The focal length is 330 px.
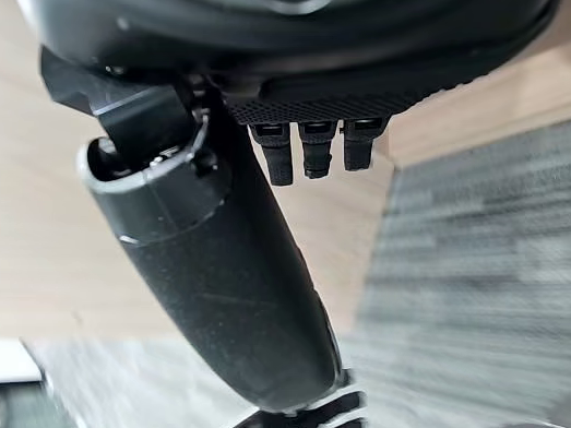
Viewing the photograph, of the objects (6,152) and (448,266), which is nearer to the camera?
(6,152)

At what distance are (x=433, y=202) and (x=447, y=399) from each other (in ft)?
1.22

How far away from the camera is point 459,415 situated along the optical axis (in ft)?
1.98

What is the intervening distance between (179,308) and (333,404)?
11.25 inches

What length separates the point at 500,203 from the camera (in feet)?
1.99

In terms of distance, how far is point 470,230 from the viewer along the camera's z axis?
25.11 inches

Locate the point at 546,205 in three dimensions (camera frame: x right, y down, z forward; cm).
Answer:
(43.1, -1.4, 55.7)

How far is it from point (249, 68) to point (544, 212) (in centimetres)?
66.9

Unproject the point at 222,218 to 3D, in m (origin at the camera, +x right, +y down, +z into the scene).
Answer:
(-0.012, 0.001, 0.061)

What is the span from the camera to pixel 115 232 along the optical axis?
0.06 metres

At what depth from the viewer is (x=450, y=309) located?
2.107 ft

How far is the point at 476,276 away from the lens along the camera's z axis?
0.62 m

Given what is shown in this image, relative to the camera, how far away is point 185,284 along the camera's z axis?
65mm

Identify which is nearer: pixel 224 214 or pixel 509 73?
pixel 224 214

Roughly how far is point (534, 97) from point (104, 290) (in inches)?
27.31

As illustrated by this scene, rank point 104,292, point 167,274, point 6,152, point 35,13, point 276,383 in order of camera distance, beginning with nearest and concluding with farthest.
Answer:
1. point 35,13
2. point 167,274
3. point 276,383
4. point 6,152
5. point 104,292

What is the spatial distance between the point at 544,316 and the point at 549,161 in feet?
0.84

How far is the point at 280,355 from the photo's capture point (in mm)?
81

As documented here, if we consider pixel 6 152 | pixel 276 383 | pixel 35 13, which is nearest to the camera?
pixel 35 13

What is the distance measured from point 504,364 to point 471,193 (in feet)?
0.99

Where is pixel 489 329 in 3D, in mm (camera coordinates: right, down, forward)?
(355, 200, 589)

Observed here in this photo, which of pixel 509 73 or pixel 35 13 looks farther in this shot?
pixel 509 73

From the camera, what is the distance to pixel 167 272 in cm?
6.3
